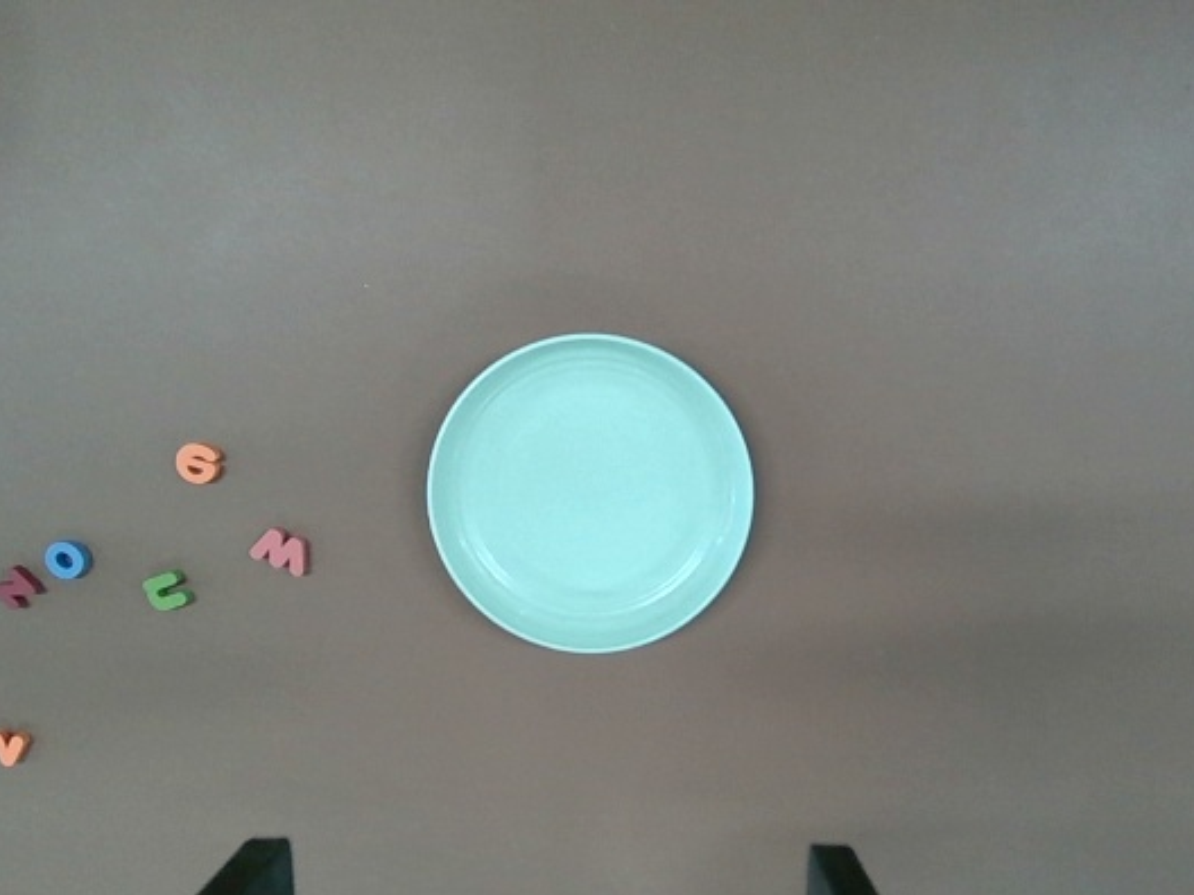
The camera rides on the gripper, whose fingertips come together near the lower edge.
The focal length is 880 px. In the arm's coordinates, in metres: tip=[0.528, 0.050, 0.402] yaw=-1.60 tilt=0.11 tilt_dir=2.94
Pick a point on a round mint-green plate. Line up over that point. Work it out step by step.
Round mint-green plate: at (589, 462)
Going straight down, the gripper lands at: (604, 497)
Error right in the picture: about -0.010 m
Error up in the picture: about 0.023 m
Picture right, in the arm's axes = (cos(yaw), sin(yaw)) = (cos(-1.60), sin(-1.60)) = (-0.029, -1.000)
Picture up, in the arm's axes = (-sin(yaw), cos(yaw)) = (1.000, -0.029)
Move = error right * picture right + error up * picture up = -0.010 * (-0.029, -1.000) + 0.023 * (1.000, -0.029) = (0.023, 0.009) m
Target = tip + move = (0.528, 0.050) + (0.023, 0.009) = (0.551, 0.059) m
Length of the move = sqrt(0.023^2 + 0.009^2) = 0.025 m
Lined up before moving (within 0.02 m)? 0.025 >= 0.02, so no
